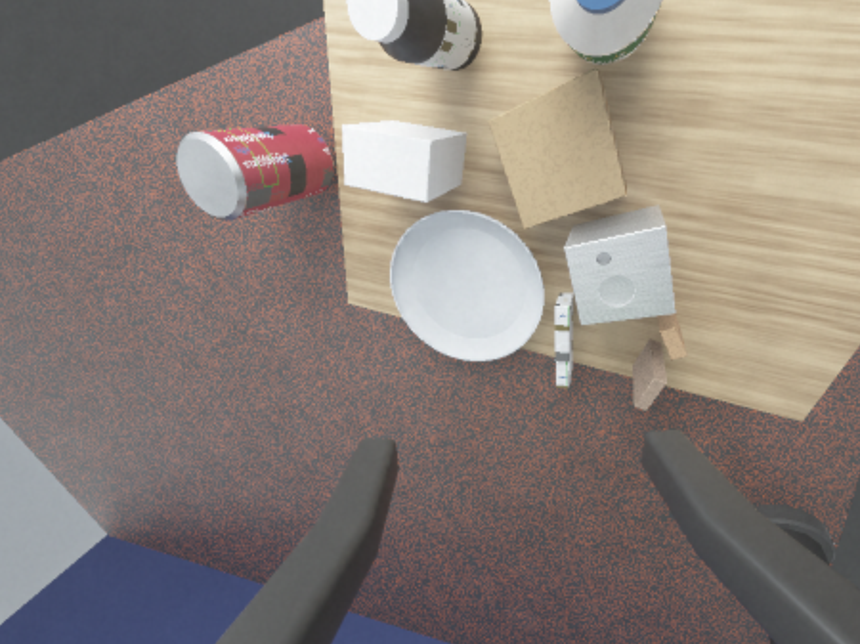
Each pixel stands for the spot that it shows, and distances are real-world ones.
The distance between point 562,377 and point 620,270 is 5 in.
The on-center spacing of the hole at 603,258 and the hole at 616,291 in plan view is 1 in.
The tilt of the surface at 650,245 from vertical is 90°.
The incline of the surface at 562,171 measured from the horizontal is 0°.
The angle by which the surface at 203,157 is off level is 0°.
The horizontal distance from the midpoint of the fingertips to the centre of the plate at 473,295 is 6 in.
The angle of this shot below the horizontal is 53°.
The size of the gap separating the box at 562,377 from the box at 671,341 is 3 in.
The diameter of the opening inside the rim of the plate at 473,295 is 6 in.
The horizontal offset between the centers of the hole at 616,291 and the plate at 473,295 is 6 in.
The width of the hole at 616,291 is 1 in.
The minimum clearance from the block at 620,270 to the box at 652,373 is 2 in.
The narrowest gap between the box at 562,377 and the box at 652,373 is 2 in.
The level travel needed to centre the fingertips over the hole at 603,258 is 1 in.
